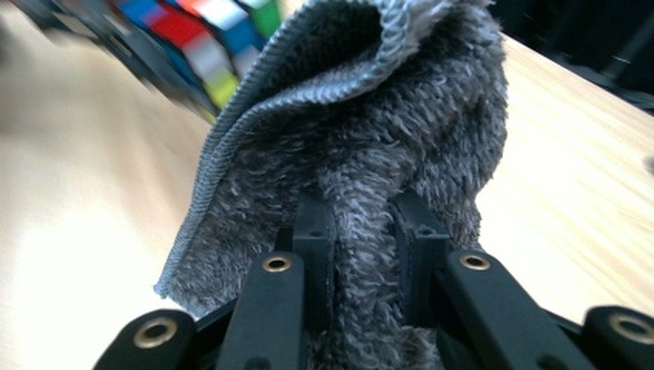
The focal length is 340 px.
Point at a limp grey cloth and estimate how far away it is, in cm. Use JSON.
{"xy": [370, 131], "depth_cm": 9.0}
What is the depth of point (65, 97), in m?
0.288
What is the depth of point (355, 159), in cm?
9.1
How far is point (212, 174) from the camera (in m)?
0.095
